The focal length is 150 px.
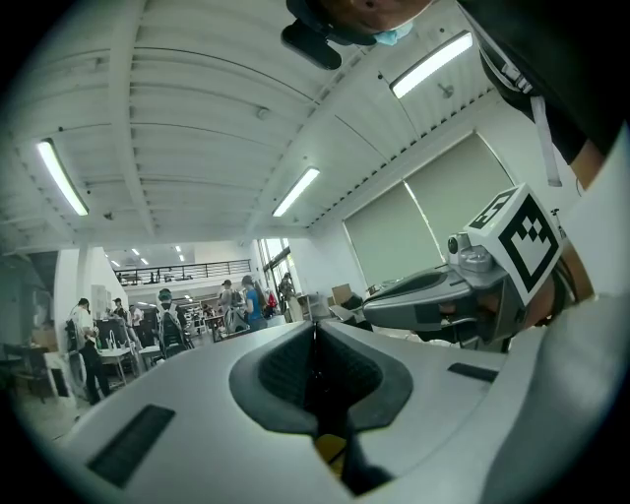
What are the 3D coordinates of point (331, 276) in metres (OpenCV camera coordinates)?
(0.556, 0.871, 4.904)

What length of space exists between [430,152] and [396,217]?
1694 millimetres

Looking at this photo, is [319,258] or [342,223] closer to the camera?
[342,223]

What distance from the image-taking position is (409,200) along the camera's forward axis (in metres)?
3.03

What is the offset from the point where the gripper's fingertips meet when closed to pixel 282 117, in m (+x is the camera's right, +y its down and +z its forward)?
(-0.418, -1.726, 1.368)

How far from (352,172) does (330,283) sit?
3472 mm

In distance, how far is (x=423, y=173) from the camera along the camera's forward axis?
2667mm

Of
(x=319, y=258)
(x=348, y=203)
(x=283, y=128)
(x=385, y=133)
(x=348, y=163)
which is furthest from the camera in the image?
(x=319, y=258)

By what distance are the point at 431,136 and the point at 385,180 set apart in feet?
4.86

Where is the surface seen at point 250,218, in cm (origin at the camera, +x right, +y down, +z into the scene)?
(-153.7, -77.3, 335.6)

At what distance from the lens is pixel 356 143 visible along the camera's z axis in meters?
2.24

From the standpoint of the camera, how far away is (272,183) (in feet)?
8.30

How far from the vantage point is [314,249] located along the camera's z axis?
5175 mm

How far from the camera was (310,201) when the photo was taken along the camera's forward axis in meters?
3.67

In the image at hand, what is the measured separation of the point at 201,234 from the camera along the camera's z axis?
2.99 meters

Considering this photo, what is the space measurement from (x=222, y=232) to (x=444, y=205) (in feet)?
16.95

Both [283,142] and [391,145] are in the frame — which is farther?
[391,145]

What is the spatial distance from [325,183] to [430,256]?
2946 mm

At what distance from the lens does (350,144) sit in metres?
2.23

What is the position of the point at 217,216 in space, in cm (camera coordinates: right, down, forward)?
(-210.9, -74.0, 283.5)

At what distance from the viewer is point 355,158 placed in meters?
2.63

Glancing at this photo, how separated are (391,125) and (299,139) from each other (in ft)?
5.40

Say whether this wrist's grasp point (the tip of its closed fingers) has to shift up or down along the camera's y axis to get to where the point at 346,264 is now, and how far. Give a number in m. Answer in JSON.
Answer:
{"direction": "down", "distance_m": 0.380}

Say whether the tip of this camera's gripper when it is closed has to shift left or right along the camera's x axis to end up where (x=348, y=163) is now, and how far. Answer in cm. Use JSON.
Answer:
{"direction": "right", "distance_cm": 68.5}

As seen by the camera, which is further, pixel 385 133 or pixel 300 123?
pixel 385 133

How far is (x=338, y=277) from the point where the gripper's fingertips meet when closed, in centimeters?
476.3

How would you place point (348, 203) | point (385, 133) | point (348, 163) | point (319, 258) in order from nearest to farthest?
1. point (385, 133)
2. point (348, 163)
3. point (348, 203)
4. point (319, 258)
